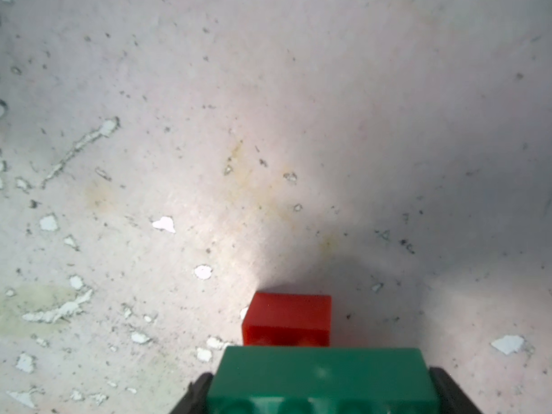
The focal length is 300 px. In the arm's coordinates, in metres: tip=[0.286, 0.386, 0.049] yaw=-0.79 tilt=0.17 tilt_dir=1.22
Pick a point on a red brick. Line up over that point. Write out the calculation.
Red brick: pixel (289, 318)
Where the gripper would land: (315, 381)
Gap right in the picture: about -0.011 m
Gap up in the picture: about 0.007 m
Picture right, in the arm's axes = (cos(yaw), sin(yaw)) = (cos(-0.79), sin(-0.79)) = (0.704, -0.710)
Picture up, in the arm's axes = (-sin(yaw), cos(yaw)) = (0.710, 0.704)
Move = gap right * picture right + gap up * picture up = -0.011 * (0.704, -0.710) + 0.007 * (0.710, 0.704) = (-0.003, 0.013) m
Goal = tip + move = (0.286, 0.386) + (-0.003, 0.013) = (0.283, 0.399) m
Length of the move = sqrt((-0.003)^2 + 0.013^2) = 0.013 m
Already lined up (within 0.02 m)? 0.013 < 0.02, so yes
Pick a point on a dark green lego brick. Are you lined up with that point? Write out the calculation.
Dark green lego brick: pixel (323, 397)
Where the gripper would land: (315, 381)
Gap right in the picture: about 0.003 m
Gap up in the picture: about 0.012 m (measured in the arm's xy plane; from this camera angle, the point appears below the landing spot)
Picture right, in the arm's axes = (cos(yaw), sin(yaw)) = (cos(-0.79), sin(-0.79)) = (0.704, -0.710)
Picture up, in the arm's axes = (-sin(yaw), cos(yaw)) = (0.710, 0.704)
Move = gap right * picture right + gap up * picture up = 0.003 * (0.704, -0.710) + 0.012 * (0.710, 0.704) = (0.011, 0.006) m
Goal = tip + move = (0.286, 0.386) + (0.011, 0.006) = (0.297, 0.392) m
Length of the move = sqrt(0.011^2 + 0.006^2) = 0.013 m
Lined up (within 0.02 m)? 0.013 < 0.02, so yes
